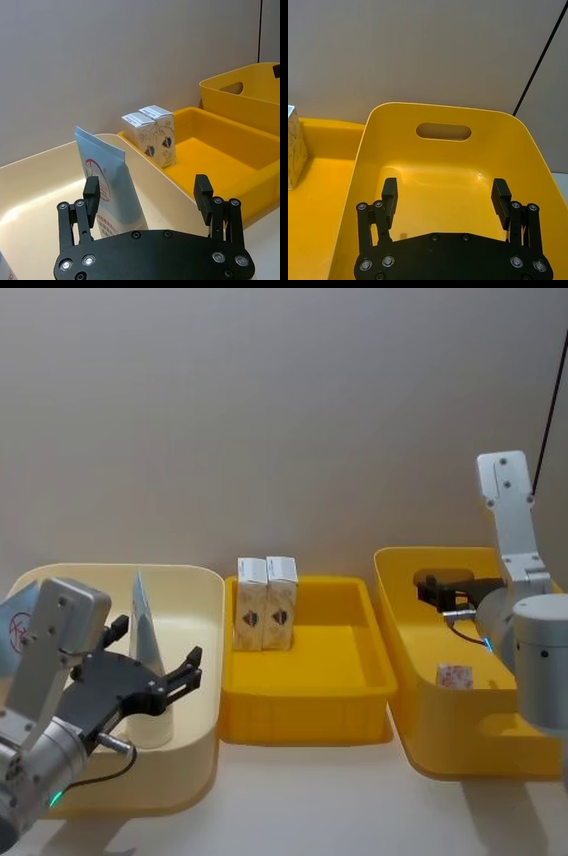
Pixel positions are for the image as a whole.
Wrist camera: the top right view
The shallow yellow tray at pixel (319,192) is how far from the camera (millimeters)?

about 321 millimeters

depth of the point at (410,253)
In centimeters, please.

about 11.3 centimeters

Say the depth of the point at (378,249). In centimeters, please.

about 11.5 centimeters

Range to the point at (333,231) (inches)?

about 11.3 inches

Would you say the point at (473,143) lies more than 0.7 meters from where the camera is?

no

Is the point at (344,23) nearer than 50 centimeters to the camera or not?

yes

